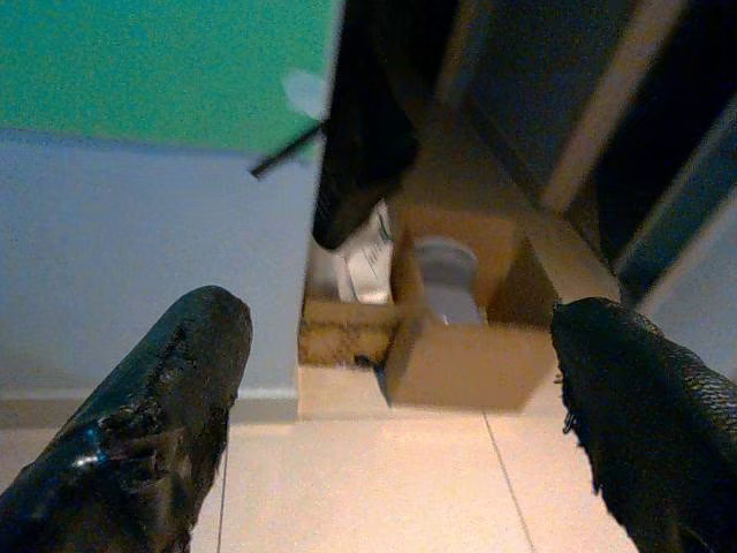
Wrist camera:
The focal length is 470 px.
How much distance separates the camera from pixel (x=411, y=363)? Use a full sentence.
Pixel (x=411, y=363) sits 34.2 in from the camera.
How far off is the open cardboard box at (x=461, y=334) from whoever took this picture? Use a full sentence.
The open cardboard box at (x=461, y=334) appears at a camera distance of 32.7 in.
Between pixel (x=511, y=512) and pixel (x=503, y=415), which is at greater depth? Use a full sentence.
Of pixel (x=511, y=512) and pixel (x=503, y=415), the more remote from the camera is pixel (x=503, y=415).
